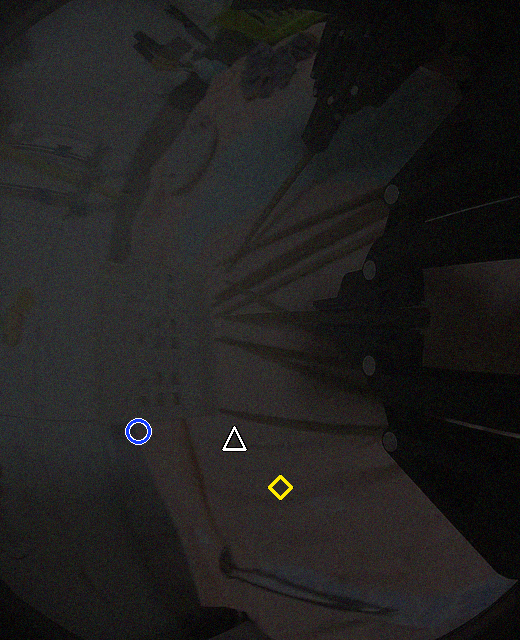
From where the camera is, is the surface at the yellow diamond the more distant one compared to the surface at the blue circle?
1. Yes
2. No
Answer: 2
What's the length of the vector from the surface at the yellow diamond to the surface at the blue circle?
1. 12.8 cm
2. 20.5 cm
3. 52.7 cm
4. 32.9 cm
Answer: 2
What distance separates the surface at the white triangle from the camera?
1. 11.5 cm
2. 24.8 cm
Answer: 2
